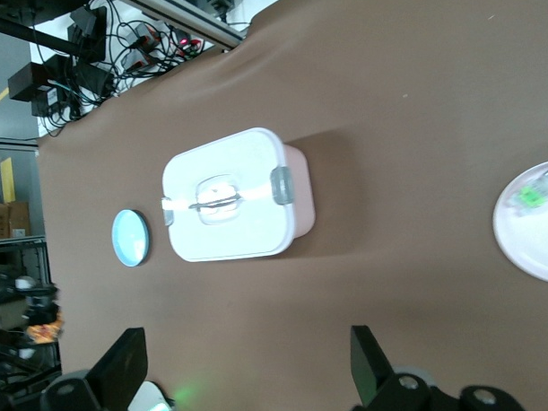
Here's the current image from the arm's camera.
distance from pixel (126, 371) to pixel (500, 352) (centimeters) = 64.0
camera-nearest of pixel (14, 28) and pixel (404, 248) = pixel (404, 248)
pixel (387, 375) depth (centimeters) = 11.2
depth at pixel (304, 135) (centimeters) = 75.7
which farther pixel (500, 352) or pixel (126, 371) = pixel (500, 352)
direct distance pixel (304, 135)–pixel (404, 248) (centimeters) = 31.1
